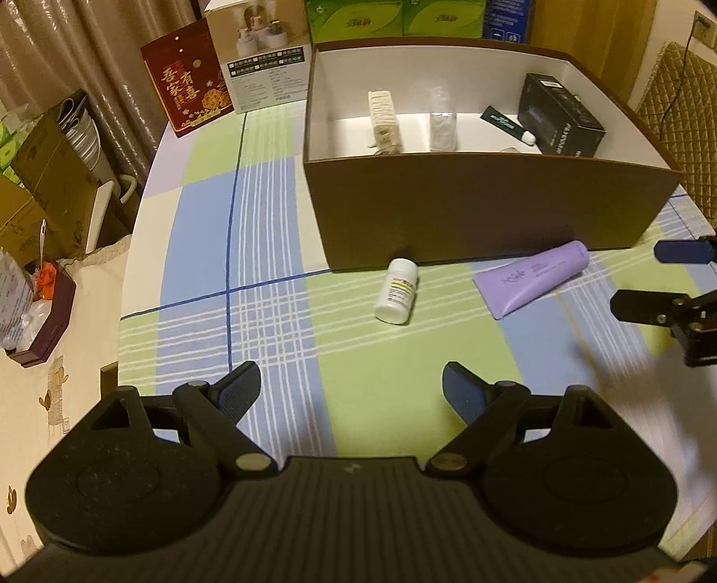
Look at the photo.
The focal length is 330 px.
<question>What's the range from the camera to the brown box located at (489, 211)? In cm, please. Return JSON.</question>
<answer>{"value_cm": 22.7}</answer>
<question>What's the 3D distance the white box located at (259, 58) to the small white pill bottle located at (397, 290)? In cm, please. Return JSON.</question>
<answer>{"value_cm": 38.2}</answer>
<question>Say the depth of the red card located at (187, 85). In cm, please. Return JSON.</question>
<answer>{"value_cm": 37.4}</answer>
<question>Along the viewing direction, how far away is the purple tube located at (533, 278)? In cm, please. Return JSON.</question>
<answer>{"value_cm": 25.3}</answer>
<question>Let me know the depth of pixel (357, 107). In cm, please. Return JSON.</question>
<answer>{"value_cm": 39.5}</answer>
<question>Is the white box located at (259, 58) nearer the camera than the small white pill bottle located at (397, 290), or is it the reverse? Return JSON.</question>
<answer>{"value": "small white pill bottle"}</answer>
